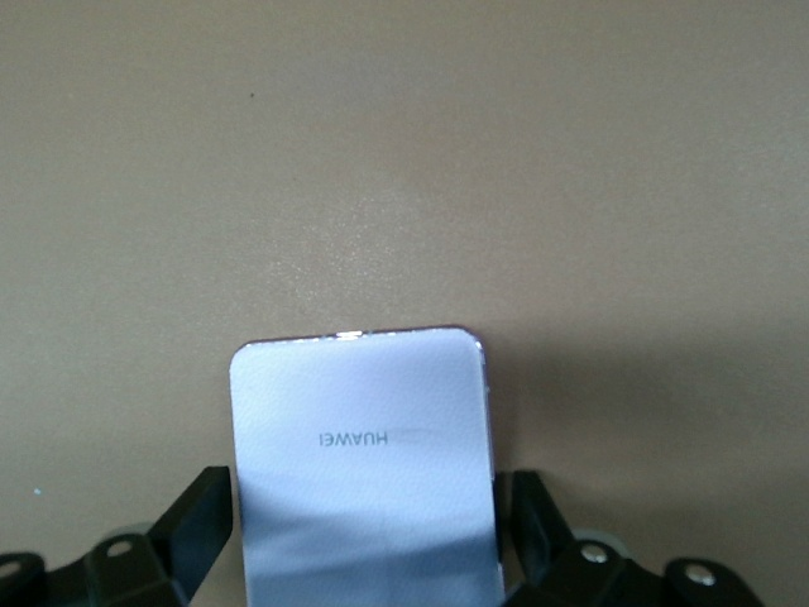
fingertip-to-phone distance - 1.4 in
